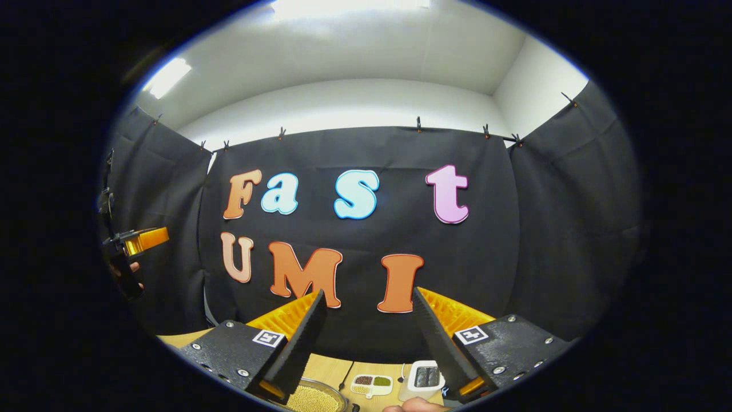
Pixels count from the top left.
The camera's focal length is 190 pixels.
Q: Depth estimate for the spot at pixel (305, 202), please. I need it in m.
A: Roughly 0.686m.
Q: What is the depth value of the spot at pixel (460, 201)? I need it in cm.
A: 62.3cm from the camera.
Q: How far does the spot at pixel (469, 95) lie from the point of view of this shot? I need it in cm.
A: Roughly 144.6cm from the viewpoint.
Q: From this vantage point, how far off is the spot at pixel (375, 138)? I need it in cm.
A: Close to 69.2cm.
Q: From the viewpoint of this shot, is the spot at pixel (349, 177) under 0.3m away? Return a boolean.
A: False
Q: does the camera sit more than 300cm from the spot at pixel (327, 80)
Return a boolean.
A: False
